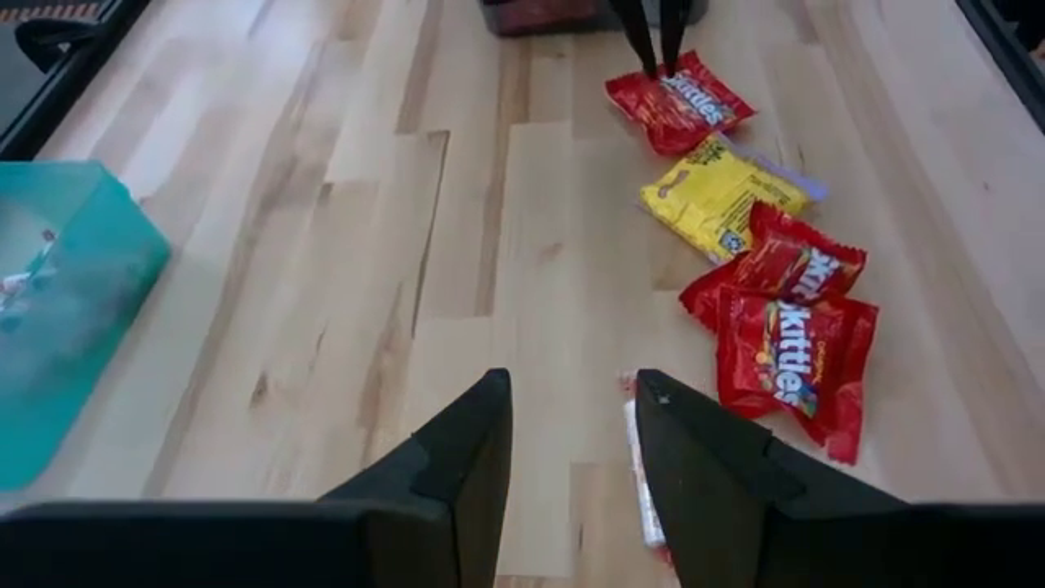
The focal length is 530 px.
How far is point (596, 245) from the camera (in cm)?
30.9
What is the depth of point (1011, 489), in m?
0.21
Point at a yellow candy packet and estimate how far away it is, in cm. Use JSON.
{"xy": [702, 196], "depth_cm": 29.7}
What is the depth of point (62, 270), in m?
0.28
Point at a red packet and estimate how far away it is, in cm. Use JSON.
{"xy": [792, 351], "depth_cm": 23.9}
